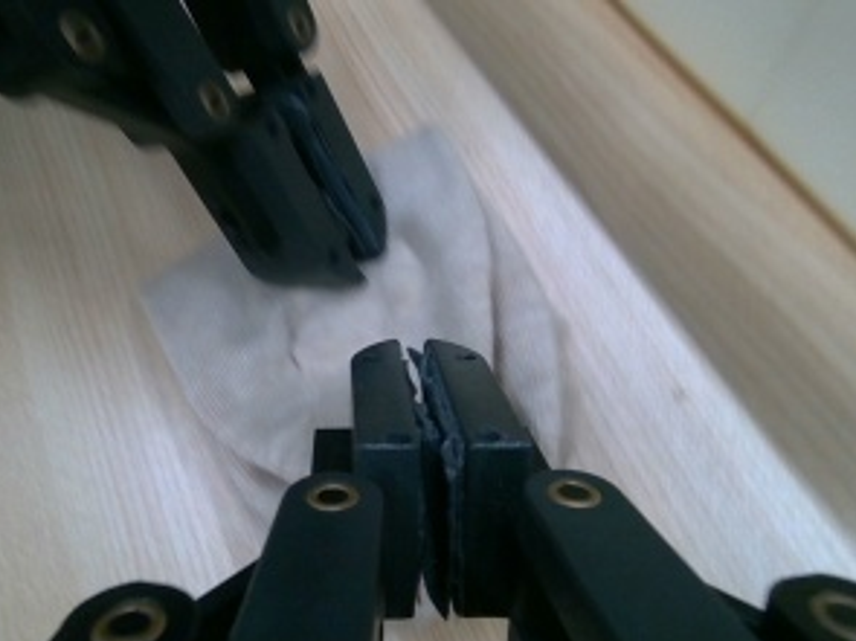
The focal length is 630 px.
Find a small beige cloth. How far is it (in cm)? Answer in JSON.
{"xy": [262, 340], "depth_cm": 15.2}
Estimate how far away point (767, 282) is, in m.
0.145
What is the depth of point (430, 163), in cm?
16.5
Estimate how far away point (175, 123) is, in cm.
10.0
